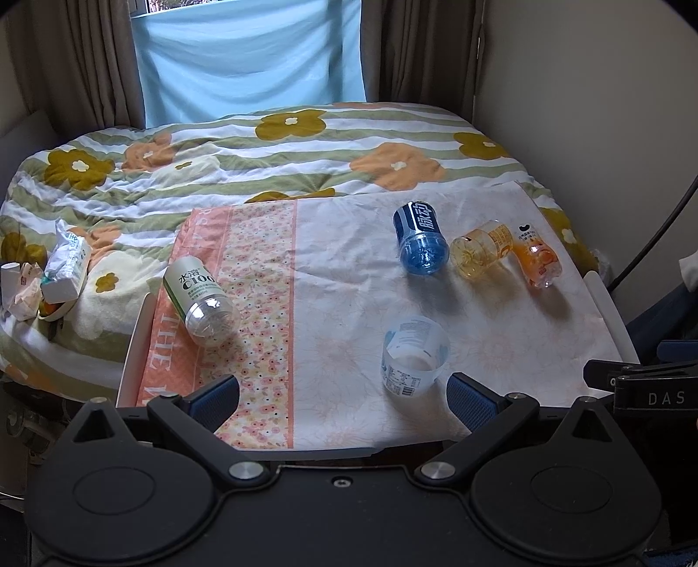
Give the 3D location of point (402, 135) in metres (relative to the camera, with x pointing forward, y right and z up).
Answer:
(1.027, 0.213, 0.590)

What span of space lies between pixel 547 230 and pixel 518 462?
1.817ft

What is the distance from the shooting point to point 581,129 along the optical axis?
2.383ft

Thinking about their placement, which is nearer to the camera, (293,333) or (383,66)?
(293,333)

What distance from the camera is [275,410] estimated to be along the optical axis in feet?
1.047

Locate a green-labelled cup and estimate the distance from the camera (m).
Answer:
[199, 294], 0.332 m

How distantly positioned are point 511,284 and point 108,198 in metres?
1.163

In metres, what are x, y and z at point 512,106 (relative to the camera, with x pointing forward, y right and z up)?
(1.023, 0.700, 0.811)

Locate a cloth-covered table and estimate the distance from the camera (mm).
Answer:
(349, 305), 397 mm

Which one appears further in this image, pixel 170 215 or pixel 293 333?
pixel 170 215

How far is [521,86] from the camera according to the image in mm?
922

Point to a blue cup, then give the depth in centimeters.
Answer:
[419,244], 38.8 centimeters

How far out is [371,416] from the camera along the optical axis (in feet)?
1.032

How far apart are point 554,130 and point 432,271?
37.61 inches

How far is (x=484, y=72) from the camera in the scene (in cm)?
110.5

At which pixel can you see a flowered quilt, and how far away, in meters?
[284,148], 0.975 meters

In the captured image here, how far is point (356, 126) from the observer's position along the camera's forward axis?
105.0 cm

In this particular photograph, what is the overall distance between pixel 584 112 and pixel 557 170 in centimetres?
25.9

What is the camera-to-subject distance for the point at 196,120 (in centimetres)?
135.2

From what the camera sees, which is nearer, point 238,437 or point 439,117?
point 238,437

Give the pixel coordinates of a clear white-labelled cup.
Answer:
(415, 356)

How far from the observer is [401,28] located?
40.86 inches

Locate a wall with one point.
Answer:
[588,109]
